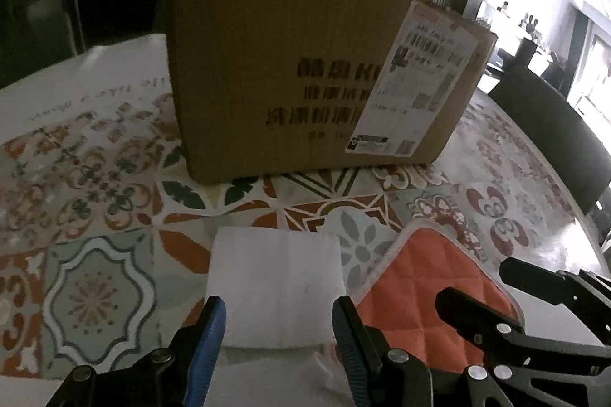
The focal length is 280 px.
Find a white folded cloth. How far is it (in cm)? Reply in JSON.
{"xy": [277, 282], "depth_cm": 16.7}
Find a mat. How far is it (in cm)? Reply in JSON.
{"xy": [424, 289], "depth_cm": 17.1}
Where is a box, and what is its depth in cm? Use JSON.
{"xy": [309, 75], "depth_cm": 14.2}
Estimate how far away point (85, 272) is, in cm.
15.5
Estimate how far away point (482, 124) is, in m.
0.348
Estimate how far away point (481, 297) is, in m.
0.172
